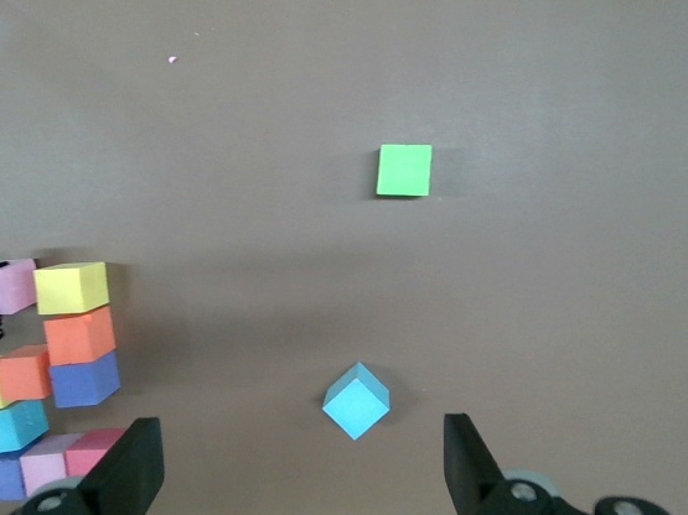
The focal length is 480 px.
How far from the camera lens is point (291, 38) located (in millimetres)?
601

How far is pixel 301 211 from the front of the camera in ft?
2.073

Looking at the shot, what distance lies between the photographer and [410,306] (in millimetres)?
638

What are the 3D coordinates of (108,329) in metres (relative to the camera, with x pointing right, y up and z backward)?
(-0.328, -0.101, -0.662)

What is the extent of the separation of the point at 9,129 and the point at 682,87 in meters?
0.873

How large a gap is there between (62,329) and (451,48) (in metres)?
0.613

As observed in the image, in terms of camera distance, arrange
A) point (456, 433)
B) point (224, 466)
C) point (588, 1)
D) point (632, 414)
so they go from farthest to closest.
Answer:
1. point (224, 466)
2. point (632, 414)
3. point (588, 1)
4. point (456, 433)

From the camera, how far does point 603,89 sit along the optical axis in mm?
581

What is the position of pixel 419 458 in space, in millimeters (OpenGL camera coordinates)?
(104, -277, -666)

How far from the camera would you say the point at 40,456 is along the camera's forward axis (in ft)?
2.117

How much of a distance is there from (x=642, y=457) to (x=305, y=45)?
0.697 metres

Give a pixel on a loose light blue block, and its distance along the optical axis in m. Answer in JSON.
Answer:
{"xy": [357, 400], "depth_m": 0.602}

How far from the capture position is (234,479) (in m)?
0.693

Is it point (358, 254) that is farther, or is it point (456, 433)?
point (358, 254)

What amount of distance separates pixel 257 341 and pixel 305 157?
25.8 centimetres

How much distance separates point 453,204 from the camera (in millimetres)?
615

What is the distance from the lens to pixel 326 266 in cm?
63.9

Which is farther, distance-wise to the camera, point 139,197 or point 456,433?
point 139,197
